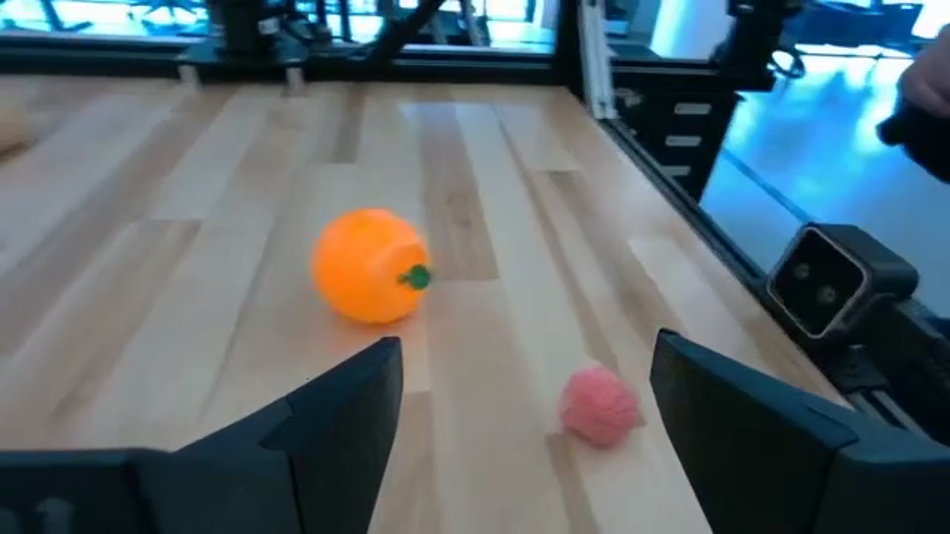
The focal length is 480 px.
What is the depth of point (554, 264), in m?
0.294
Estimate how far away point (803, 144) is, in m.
2.721
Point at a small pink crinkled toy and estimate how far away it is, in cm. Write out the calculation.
Location: (598, 399)
Edges: (567, 383), (628, 431)
Apparent size = sqrt((628 - 567)^2 + (431 - 383)^2) = 78 px
Physical size: about 2.9 cm
Depth = focal length * physical size / apparent size = 480 * 2.9 / 78 = 17.8 cm
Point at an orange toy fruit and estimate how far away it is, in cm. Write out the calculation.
Location: (371, 254)
Edges: (318, 239), (423, 291)
Apparent size = sqrt((423 - 318)^2 + (291 - 239)^2) = 117 px
Physical size: about 5.5 cm
Depth = focal length * physical size / apparent size = 480 * 5.5 / 117 = 22.6 cm
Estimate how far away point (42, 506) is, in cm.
3.6
